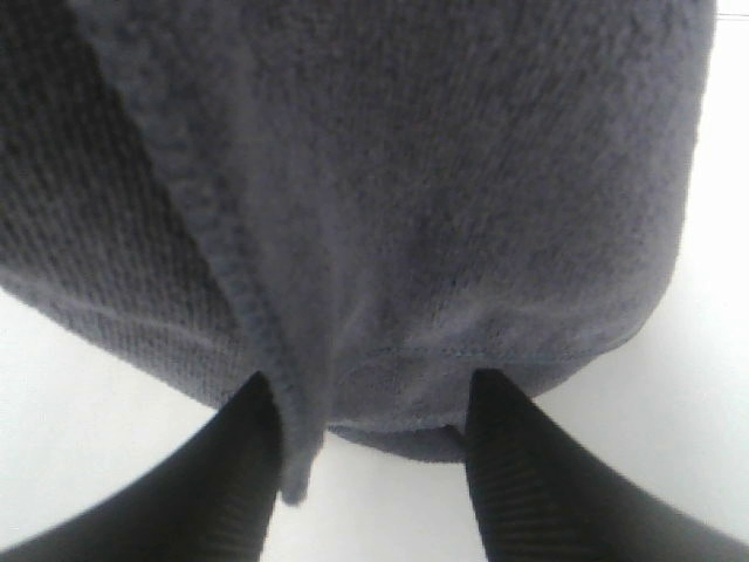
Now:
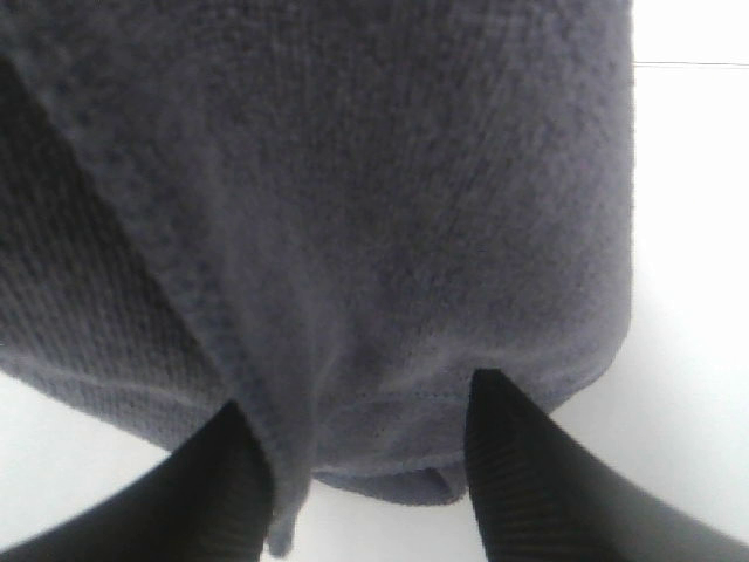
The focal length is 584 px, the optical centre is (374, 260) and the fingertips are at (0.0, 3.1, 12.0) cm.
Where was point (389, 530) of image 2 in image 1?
[404, 488]
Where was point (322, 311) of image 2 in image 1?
[351, 257]
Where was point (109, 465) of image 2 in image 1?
[128, 407]
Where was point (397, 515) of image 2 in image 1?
[413, 472]
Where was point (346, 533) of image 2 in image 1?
[363, 487]
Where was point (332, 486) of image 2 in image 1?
[350, 441]
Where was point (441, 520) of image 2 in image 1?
[457, 479]
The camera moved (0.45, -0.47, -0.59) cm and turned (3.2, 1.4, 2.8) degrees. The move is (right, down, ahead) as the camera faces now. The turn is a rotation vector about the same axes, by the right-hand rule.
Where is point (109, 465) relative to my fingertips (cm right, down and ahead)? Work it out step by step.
In image 1: (128, 407)
Lens distortion: small
Without the rotation = (128, 407) rotated by (-3.2, -1.4, -2.8) degrees = (115, 457)
Shift in y = 457 - 465 = -8 px, too small to triangulate
Depth by eye: about 21.8 cm
Right of the camera: about -9.8 cm
Down from the camera: about 7.5 cm
From the fingertips = (right, down, depth) - fingertips = (-9.8, 7.5, 21.8) - (0.0, 3.1, 12.0) = (-9.8, 4.4, 9.8) cm
Would the fingertips close on that exact spot? no
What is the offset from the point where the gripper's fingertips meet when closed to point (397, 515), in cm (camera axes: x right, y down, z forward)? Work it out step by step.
In image 1: (413, 472)
Lens distortion: small
Without the rotation = (413, 472) rotated by (-3.2, -1.4, -2.8) degrees = (411, 507)
Shift in x = 411 - 397 = 14 px
Pixels from centre = 411 - 374 = 37 px
Depth = (focal length * move right - pixels from centre * move ahead) / shift = (584 * 0.45 - 37 * (-0.59)) / 14 = (262.8 - (-21.83)) / 14 = 284.63 / 14 = 20.3 cm
Right of the camera = (x - centre x) * depth / focal length = (397 - 374) * 20.3 / 584 = 0.8 cm
Down from the camera = (y - centre y) * depth / focal length = (515 - 260) * 20.3 / 584 = 8.9 cm
From the fingertips = (right, down, depth) - fingertips = (0.8, 8.9, 20.3) - (0.0, 3.1, 12.0) = (0.8, 5.8, 8.3) cm
Would the fingertips close on that exact spot? no
